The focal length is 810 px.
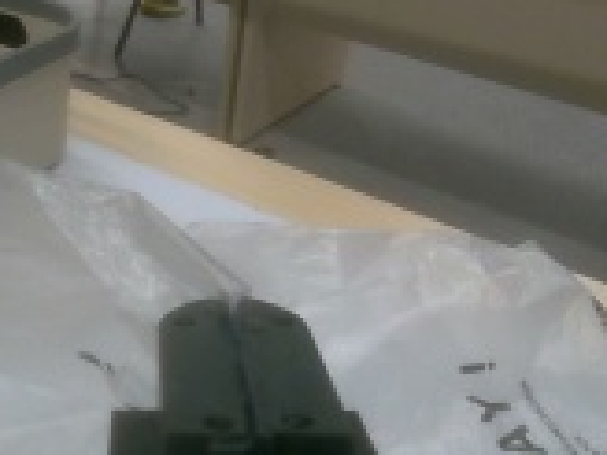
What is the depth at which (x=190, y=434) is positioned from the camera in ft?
0.26

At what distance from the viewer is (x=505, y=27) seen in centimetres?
167.3

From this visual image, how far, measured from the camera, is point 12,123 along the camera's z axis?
438 millimetres

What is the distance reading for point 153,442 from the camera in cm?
8.1

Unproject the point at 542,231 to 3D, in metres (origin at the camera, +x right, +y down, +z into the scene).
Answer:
(0.528, 0.015, 1.967)

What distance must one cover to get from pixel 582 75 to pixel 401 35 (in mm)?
355

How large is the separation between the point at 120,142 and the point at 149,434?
1.593 feet

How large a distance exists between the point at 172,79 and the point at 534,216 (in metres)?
1.05

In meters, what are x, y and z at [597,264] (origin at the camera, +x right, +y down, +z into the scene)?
(0.621, 0.087, 1.883)

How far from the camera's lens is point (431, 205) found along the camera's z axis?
1984 millimetres

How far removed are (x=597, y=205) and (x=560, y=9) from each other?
0.65m

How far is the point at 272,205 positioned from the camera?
52.5cm

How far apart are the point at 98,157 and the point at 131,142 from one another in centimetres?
3.9

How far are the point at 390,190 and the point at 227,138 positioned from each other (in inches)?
16.41

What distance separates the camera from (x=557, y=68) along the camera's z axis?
5.490ft

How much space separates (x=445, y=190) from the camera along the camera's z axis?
2053 mm

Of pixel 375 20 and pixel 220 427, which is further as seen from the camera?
pixel 375 20

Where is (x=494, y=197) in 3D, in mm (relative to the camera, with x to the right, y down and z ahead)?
(443, -65, 2066)

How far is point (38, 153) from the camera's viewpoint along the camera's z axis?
0.48m
